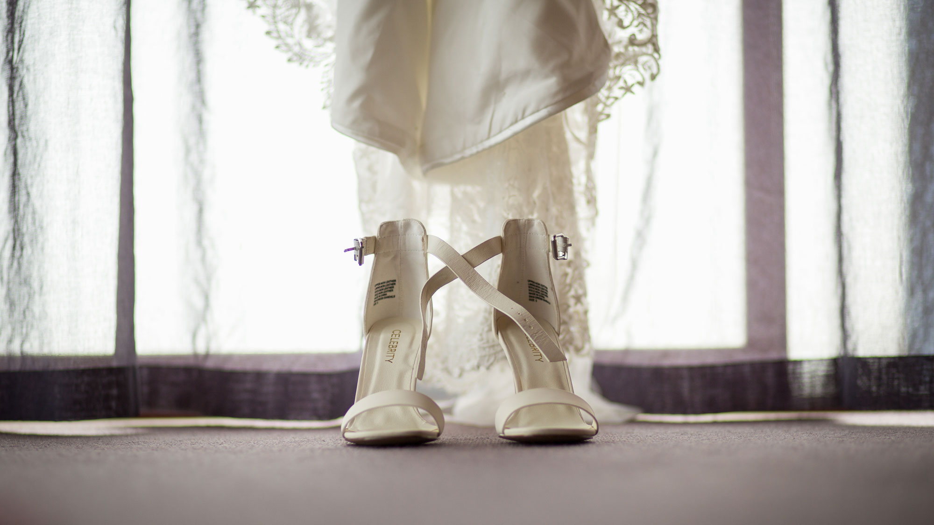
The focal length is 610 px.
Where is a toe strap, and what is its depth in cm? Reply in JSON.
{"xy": [394, 402], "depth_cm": 48.9}
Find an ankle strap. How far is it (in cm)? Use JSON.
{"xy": [482, 291], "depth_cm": 54.2}
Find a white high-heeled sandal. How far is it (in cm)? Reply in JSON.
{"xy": [393, 342], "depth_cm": 57.8}
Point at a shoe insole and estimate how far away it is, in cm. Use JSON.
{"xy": [388, 376], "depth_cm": 56.1}
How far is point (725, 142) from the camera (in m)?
0.741
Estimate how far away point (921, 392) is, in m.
0.676
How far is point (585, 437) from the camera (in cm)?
51.6
